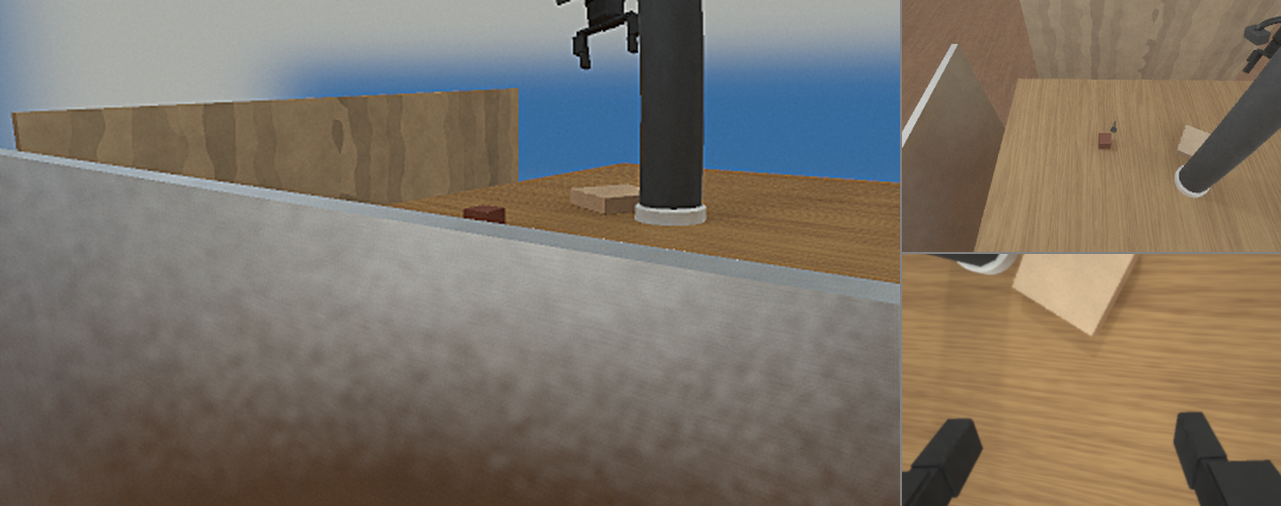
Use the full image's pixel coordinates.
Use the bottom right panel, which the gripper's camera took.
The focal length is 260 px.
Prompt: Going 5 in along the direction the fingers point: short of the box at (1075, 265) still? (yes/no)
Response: Yes.

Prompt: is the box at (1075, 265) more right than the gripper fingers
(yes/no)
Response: No.

